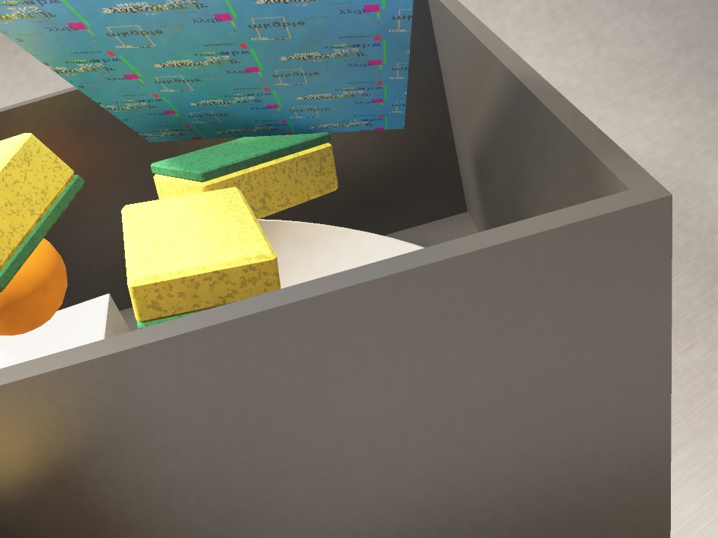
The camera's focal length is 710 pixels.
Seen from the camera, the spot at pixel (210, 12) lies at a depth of 255 mm.
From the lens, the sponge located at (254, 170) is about 390 mm away.
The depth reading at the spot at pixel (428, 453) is 243 mm.
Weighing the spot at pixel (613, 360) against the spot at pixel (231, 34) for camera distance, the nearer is the spot at pixel (613, 360).
